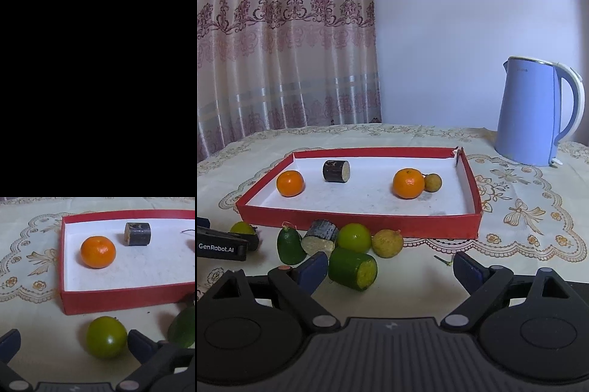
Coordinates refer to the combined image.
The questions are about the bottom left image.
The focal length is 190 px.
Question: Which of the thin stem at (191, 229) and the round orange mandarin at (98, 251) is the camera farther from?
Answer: The thin stem

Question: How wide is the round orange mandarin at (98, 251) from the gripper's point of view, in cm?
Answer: 4.5 cm

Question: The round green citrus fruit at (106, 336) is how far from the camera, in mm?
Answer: 136 mm

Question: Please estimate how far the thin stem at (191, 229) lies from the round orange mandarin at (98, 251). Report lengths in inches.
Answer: 8.4 in

